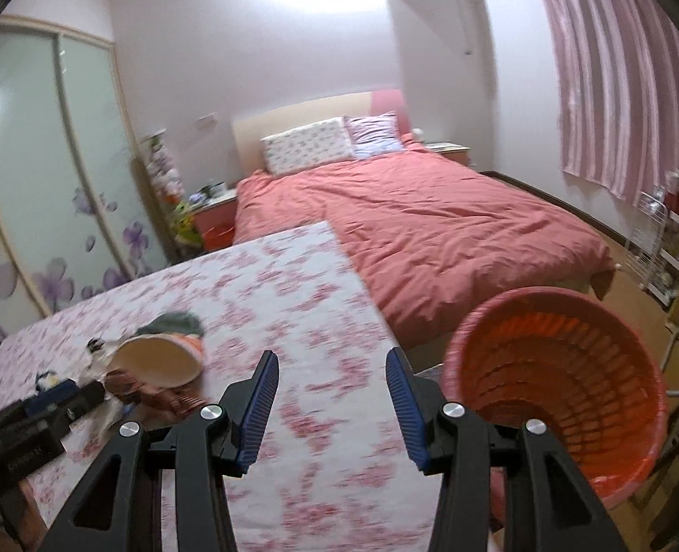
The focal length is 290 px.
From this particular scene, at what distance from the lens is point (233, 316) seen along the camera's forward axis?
1.104 ft

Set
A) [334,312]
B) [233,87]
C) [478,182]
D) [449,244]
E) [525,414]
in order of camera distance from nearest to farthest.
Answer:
1. [334,312]
2. [525,414]
3. [449,244]
4. [478,182]
5. [233,87]

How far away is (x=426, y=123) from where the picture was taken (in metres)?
2.303

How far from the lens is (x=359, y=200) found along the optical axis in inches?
53.09

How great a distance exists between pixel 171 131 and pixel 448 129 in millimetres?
2476

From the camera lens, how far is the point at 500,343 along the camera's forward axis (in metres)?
0.313

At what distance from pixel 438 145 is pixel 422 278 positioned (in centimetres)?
209.5

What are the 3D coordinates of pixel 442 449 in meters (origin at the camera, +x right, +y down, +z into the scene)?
(0.028, 0.046, 0.063)

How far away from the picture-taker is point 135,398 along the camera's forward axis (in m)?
0.177

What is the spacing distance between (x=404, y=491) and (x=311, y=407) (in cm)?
10.3

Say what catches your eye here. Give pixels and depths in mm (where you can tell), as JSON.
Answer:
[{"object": "orange bin", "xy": [563, 378], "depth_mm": 296}, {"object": "coral cover", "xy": [428, 224], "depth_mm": 1006}, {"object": "cup", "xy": [160, 364], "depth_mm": 199}, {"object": "cloth", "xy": [288, 284], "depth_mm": 374}, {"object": "wire rack", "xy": [656, 241]}]

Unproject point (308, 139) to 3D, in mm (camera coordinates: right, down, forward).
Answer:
(-231, -1026, 1972)

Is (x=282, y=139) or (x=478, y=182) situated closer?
(x=478, y=182)

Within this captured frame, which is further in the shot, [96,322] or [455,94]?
[455,94]

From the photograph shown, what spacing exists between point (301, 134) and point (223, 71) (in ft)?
2.893

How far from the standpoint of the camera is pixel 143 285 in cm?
46.0

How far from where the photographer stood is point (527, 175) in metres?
2.239

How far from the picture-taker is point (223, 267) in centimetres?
45.0
